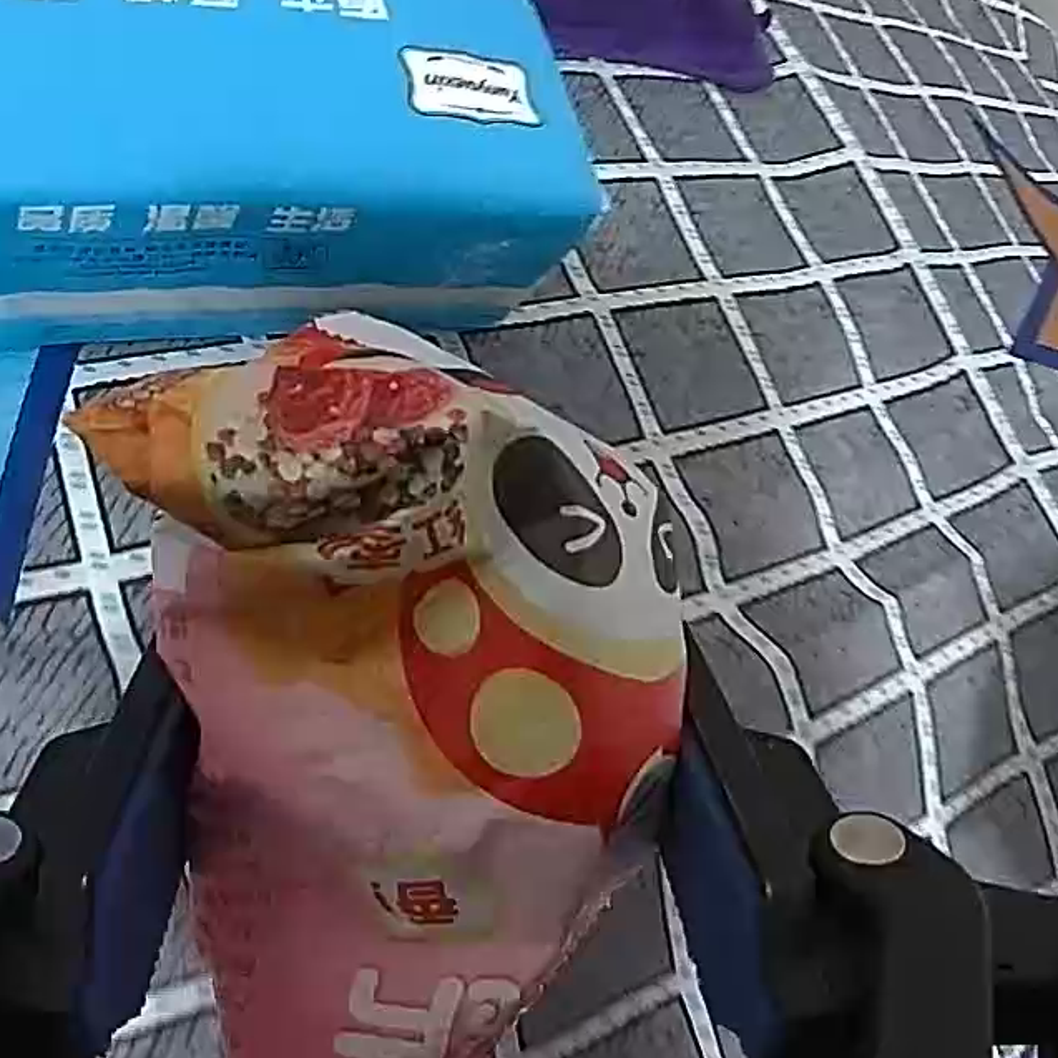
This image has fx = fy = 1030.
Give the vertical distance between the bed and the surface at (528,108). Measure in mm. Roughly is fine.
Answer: about 54 millimetres
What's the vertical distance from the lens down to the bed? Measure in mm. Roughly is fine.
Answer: about 177 millimetres
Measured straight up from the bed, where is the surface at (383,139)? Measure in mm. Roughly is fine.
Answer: about 54 millimetres
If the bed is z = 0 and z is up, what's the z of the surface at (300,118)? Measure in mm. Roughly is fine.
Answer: about 55 millimetres
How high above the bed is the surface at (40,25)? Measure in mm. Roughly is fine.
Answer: about 57 millimetres
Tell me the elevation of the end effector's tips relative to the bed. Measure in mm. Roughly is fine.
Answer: about 54 millimetres
